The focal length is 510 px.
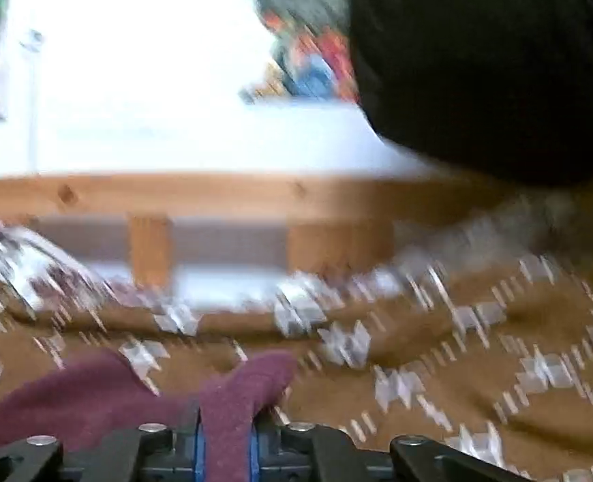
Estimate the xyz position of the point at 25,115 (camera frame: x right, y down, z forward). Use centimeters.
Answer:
(-38.1, -18.8, 64.2)

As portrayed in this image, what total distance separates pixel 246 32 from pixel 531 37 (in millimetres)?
427

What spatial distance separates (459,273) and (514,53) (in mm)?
159

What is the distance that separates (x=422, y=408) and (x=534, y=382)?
75mm

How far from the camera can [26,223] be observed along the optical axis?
1.976 ft

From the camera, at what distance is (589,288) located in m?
0.316

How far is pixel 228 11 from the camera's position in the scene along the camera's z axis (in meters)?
0.615

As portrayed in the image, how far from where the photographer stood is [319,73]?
24.59 inches

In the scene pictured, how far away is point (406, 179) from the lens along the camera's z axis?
571 millimetres

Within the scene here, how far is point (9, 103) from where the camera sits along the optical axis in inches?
25.16

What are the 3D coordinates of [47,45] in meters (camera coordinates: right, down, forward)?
(-0.343, -0.287, 0.626)

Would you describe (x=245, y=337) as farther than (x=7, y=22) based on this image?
No

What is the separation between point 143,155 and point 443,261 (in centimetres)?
40.5

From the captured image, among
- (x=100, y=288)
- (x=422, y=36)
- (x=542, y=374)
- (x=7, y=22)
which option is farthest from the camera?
(x=7, y=22)

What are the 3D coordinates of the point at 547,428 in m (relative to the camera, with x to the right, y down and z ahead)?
(0.147, 0.102, 0.252)

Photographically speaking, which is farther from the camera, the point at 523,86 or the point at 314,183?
the point at 314,183

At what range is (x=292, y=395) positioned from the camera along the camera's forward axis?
350 mm

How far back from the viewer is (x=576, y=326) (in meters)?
0.302

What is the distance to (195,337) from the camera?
0.393m

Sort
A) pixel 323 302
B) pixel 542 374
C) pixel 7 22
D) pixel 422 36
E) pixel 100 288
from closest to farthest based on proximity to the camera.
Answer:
pixel 542 374, pixel 422 36, pixel 323 302, pixel 100 288, pixel 7 22

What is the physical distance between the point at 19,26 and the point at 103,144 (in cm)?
23.7

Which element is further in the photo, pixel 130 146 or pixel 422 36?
pixel 130 146

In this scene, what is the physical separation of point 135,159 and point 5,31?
0.299 metres
